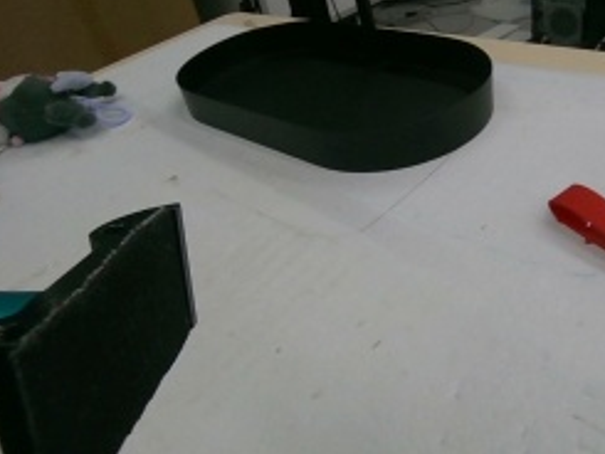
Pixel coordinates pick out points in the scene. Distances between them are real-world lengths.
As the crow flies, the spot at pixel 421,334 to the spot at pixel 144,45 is 196 centimetres.
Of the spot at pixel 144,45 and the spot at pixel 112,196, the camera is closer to the spot at pixel 112,196.
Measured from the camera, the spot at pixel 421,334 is 23 centimetres away.
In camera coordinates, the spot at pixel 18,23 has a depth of 175 centimetres.
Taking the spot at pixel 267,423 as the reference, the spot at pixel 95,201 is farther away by 18 centimetres.
